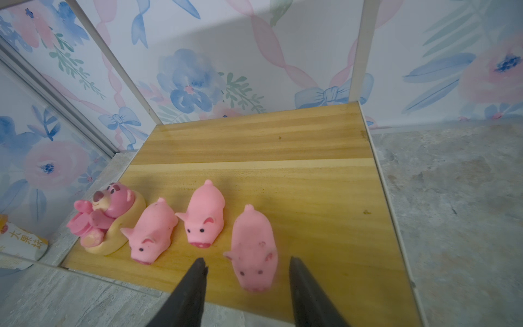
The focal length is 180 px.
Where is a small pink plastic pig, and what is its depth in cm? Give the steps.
Position in the image: (253, 253)
Edges: (231, 241), (277, 257)
Size in pixels = sqrt((277 - 231)^2 + (257 - 241)^2) = 49 px
Real size: about 3.1 cm
Distance from the camera = focal length * real size / size in pixels = 180 * 3.1 / 49 = 11.4 cm
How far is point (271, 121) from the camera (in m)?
0.23
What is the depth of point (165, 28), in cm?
33.7
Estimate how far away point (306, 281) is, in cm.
7.5
